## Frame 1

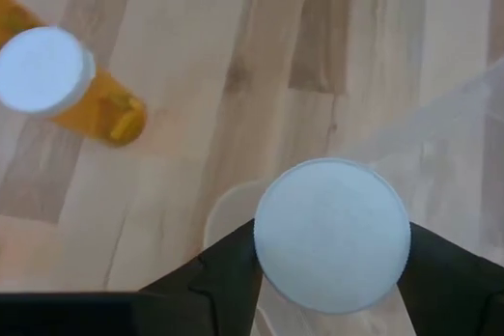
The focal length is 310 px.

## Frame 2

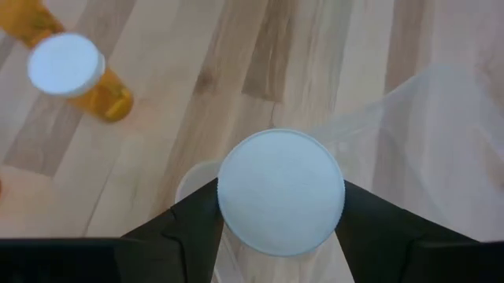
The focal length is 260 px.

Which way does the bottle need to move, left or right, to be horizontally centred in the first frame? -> right
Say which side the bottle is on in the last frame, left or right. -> left
